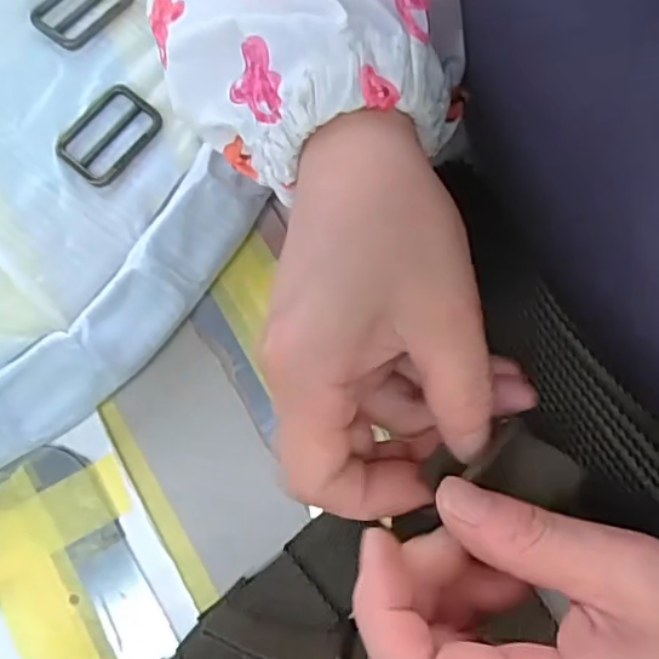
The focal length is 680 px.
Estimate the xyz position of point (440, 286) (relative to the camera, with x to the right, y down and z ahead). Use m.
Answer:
(0.030, -0.012, 0.182)

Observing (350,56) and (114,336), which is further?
(114,336)

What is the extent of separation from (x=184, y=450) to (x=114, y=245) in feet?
0.298

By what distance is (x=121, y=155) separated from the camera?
29.1cm

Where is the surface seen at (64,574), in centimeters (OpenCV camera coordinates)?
(-10.4, 9.6, 26.5)

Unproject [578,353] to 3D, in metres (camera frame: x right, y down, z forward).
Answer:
(0.094, 0.009, 0.254)

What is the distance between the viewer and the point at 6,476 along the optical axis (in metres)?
0.270

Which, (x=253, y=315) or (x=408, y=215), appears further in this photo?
(x=253, y=315)

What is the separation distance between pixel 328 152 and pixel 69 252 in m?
0.147

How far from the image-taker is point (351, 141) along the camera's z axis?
0.613ft

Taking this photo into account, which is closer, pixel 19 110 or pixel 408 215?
pixel 408 215

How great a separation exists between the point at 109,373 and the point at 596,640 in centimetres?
19.2

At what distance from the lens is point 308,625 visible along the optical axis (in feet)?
0.805

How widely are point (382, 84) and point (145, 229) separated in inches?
5.29

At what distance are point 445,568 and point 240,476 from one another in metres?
0.112

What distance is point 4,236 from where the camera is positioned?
28.3 cm

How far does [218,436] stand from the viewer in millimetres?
279

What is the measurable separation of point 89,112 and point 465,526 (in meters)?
0.235

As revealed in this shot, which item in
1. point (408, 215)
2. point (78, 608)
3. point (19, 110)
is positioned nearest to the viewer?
point (408, 215)

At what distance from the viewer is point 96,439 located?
0.898ft

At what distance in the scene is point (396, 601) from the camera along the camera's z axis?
0.163m

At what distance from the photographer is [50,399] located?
26.6 cm

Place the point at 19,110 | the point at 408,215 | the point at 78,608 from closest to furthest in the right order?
the point at 408,215
the point at 78,608
the point at 19,110
